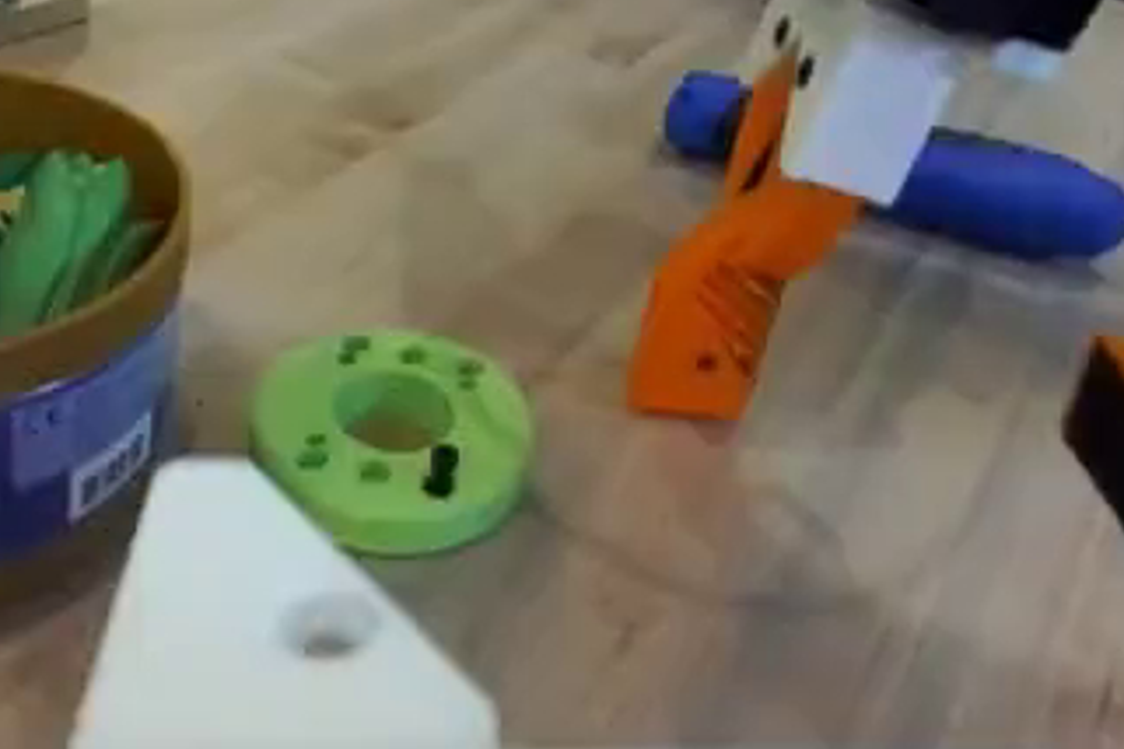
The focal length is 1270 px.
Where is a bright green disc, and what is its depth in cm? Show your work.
Pixel: (386, 404)
Endpoints: (253, 442), (530, 442)
Span in the image = 530 − 253 = 277 px
Actual span ≈ 8.5 cm
Distance = focal length × actual span / span in the image = 1270 × 8.5 / 277 = 39.0 cm
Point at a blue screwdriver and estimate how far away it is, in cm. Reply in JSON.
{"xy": [996, 194], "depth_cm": 55.1}
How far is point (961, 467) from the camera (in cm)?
45.0
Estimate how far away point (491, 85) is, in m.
0.64
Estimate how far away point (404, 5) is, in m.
0.70
